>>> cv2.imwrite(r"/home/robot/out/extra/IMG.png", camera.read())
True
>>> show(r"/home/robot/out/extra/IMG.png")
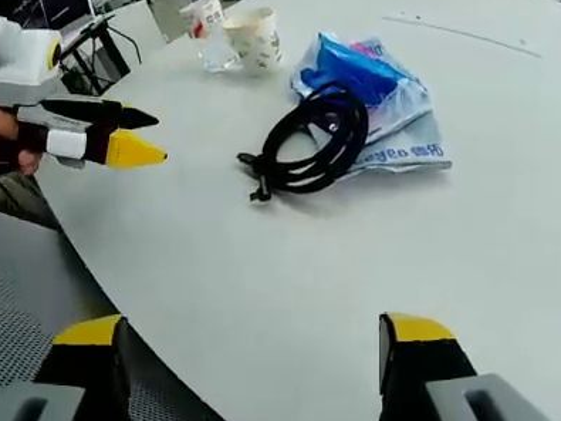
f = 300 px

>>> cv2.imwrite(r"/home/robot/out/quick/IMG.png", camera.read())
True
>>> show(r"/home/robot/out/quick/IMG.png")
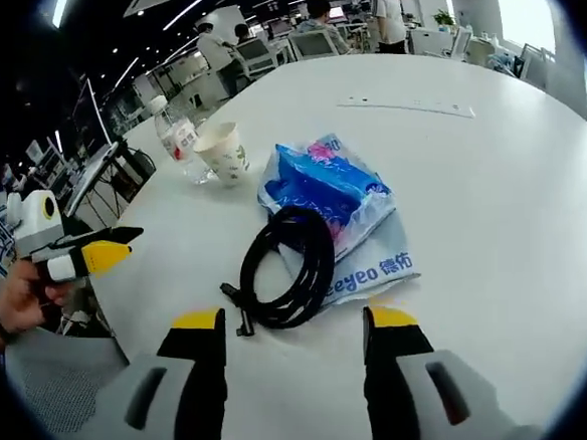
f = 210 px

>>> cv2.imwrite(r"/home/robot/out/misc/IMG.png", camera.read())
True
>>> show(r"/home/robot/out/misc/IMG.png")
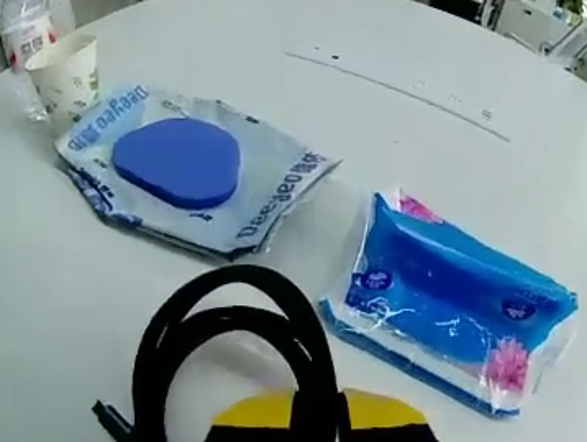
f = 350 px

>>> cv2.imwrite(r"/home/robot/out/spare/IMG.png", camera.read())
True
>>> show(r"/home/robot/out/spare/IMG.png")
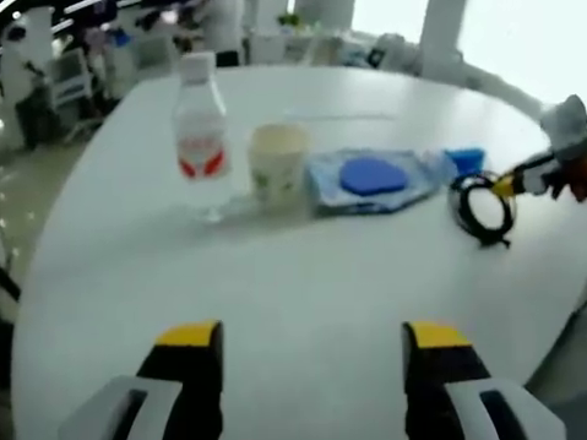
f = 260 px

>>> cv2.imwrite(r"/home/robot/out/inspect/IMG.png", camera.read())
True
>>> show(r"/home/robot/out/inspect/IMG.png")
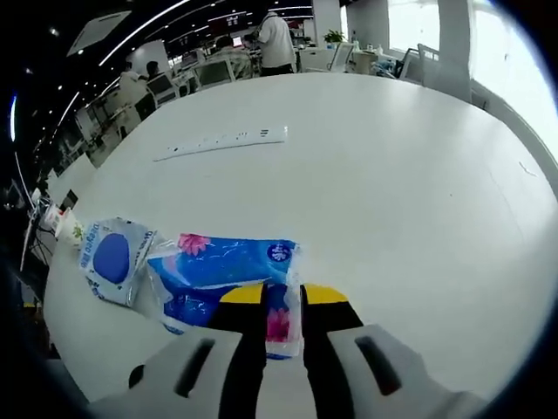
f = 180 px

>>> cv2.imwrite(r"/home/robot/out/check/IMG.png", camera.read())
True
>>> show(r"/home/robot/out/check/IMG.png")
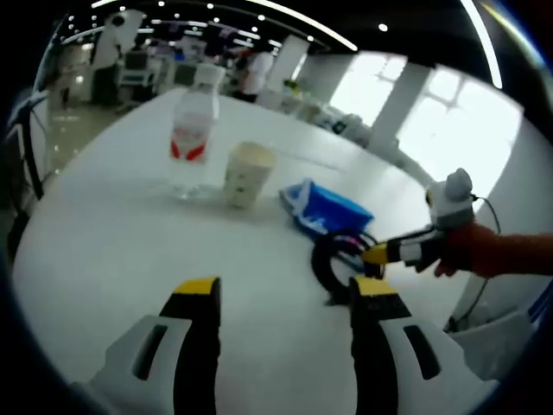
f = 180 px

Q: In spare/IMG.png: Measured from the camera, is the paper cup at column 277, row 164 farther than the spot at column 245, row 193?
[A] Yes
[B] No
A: [B]
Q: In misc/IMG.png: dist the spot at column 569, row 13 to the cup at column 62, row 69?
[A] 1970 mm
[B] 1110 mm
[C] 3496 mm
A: [C]
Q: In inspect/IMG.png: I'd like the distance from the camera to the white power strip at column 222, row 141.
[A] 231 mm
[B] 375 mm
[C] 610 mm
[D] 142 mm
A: [B]
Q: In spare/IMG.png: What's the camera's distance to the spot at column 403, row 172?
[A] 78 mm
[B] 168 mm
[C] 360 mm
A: [C]
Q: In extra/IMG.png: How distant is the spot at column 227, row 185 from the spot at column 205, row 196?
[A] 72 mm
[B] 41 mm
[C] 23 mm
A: [C]
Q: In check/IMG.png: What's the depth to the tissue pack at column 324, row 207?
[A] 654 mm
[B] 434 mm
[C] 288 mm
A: [C]
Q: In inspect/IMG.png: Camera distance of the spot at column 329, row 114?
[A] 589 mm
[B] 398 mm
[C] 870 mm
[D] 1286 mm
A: [B]
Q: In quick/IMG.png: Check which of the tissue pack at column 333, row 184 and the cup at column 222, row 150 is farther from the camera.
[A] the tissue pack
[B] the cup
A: [B]
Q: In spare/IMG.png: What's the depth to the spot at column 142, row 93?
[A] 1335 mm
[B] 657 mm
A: [B]
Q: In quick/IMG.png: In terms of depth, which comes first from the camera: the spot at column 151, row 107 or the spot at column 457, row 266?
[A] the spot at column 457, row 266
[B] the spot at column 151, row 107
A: [A]
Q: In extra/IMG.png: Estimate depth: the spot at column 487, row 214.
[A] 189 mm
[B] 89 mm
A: [A]
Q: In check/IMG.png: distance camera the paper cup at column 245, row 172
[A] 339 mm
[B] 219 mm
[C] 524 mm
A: [B]
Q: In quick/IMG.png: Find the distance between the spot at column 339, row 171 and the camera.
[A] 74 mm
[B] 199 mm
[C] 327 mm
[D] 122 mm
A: [B]
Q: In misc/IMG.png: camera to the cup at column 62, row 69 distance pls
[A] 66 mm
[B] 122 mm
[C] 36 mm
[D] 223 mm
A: [D]
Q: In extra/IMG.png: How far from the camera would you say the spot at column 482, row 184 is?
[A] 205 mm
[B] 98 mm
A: [A]
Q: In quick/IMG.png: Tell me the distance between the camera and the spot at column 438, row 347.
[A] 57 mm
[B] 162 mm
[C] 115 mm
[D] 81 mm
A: [C]
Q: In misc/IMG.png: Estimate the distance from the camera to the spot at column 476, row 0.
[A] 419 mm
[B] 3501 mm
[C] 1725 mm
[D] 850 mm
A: [C]
